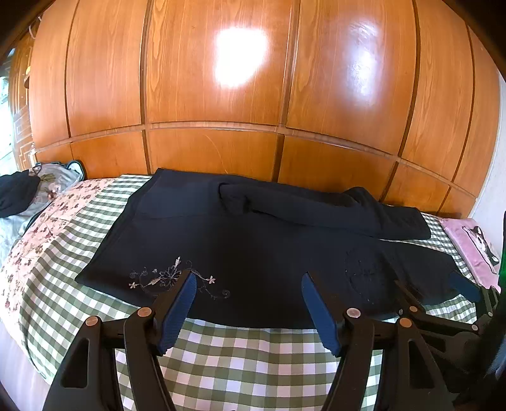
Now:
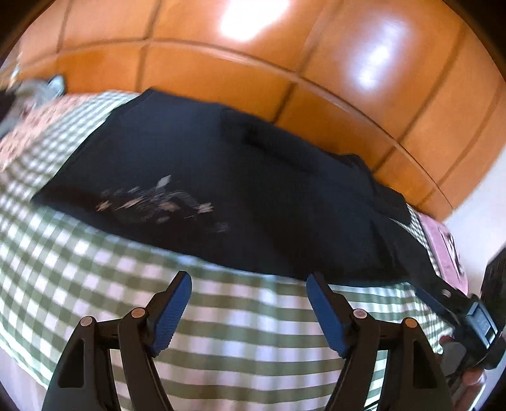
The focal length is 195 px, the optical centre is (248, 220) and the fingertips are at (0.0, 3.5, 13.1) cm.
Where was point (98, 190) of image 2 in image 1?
[128, 273]
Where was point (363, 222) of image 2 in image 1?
[370, 257]
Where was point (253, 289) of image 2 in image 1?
[254, 341]
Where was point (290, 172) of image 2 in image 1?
[287, 231]
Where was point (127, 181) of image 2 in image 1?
[149, 263]
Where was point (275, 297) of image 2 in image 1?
[274, 345]
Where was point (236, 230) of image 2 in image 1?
[238, 294]
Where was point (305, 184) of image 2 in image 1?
[304, 238]
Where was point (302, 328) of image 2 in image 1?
[300, 369]
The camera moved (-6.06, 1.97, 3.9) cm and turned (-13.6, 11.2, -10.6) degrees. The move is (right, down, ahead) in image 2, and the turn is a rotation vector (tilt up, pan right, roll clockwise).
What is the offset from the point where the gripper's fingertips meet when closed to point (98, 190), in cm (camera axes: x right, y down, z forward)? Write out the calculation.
Match in image 1: (128, 273)
Lens distortion: too large to triangulate
Estimated depth ≈ 17.2 cm
Right of the camera ≈ -17.2 cm
Down from the camera ≈ -3.4 cm
From the fingertips = (right, down, depth) - fingertips = (-17.2, -3.4, 17.2) - (0.0, 3.5, 13.1) = (-17.2, -6.9, 4.1) cm
Would closing now pinch that exact spot? no
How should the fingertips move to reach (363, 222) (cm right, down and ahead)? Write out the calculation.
Match in image 1: (370, 257)
Lens distortion: noticeable, but triangulation still works here
Corrected for the turn = (370, 257) rotated by (13.6, -11.2, 10.6) degrees = (316, 225)
Parallax in x = 316 - 363 = -47 px
Pixels from centre = 316 - 248 = 68 px
Depth = (focal length * move right - pixels from centre * move ahead) / parallax = (195 * (-6.06) - 68 * 3.9) / (-47) = (-1181.7 - 265.2) / (-47) = -1446.9 / (-47) = 30.8 cm
Right of the camera ≈ 20.7 cm
Down from the camera ≈ 0.3 cm
From the fingertips = (right, down, depth) - fingertips = (20.7, 0.3, 30.8) - (0.0, 3.5, 13.1) = (20.7, -3.2, 17.7) cm
Would closing now pinch that exact spot? no
